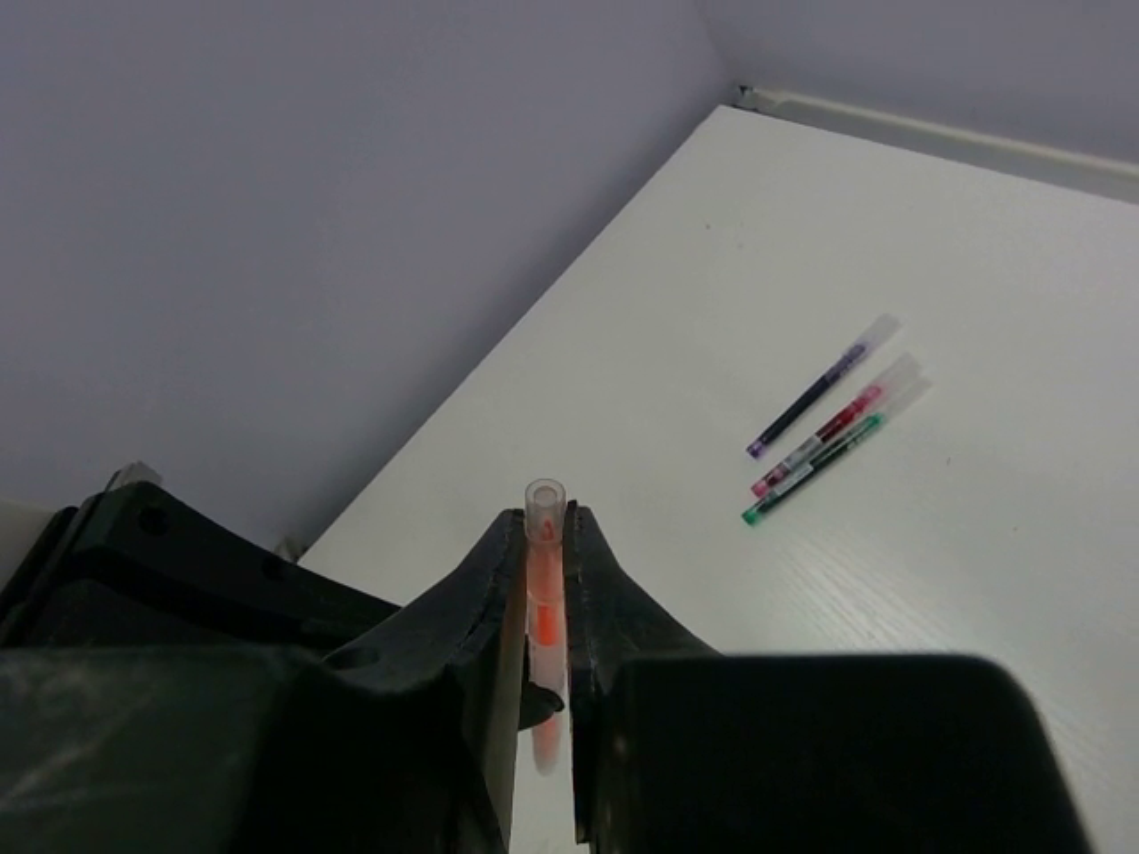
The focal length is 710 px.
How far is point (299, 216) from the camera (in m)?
0.645
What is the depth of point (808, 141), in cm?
64.6
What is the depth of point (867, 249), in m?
0.546
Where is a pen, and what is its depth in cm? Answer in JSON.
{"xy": [883, 328], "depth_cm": 50.2}
